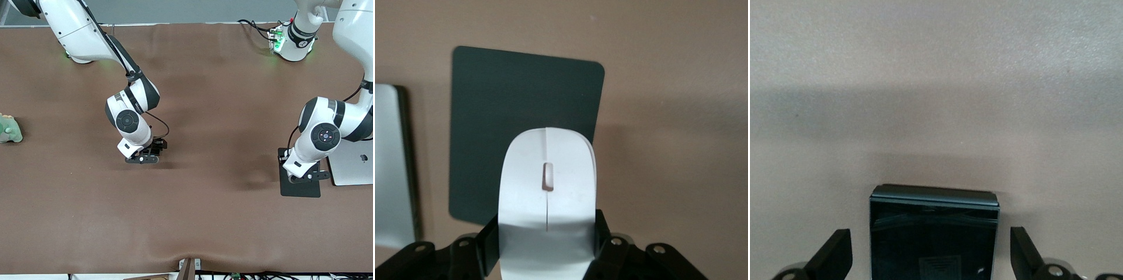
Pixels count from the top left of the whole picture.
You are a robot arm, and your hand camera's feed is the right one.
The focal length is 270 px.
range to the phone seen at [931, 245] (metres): 0.147
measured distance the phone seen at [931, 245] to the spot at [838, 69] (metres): 0.108
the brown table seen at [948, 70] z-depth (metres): 0.143
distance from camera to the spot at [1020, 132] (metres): 0.146
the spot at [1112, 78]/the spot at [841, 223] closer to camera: spot at [1112, 78]
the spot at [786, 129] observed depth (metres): 0.158
